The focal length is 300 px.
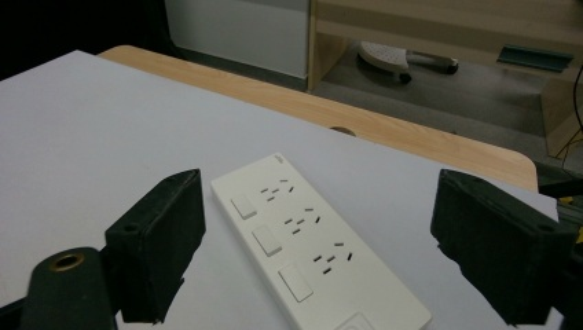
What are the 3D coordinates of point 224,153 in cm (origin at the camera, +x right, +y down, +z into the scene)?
(-8.2, -1.4, 37.2)

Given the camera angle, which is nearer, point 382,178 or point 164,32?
point 382,178

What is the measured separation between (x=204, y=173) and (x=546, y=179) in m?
1.421

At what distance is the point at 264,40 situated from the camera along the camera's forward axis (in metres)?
1.605

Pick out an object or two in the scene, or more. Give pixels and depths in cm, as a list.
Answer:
- power strip (310,244): 25.3 cm

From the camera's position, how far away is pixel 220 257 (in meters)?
0.271

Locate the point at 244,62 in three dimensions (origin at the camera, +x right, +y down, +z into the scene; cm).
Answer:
(-27.6, -60.1, 175.6)

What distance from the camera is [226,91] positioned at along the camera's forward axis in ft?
1.709

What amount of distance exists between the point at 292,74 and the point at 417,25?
0.676m

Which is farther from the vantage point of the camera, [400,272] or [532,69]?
[532,69]

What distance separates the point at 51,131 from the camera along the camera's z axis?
405 millimetres

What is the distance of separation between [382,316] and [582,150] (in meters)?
1.662

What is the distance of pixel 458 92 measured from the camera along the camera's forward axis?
168.0cm

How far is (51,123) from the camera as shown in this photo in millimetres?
419

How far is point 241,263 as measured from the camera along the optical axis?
26.7cm

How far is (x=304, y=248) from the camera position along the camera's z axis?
0.250 meters

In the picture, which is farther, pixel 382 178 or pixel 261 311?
pixel 382 178

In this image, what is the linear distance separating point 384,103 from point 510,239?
5.335 feet
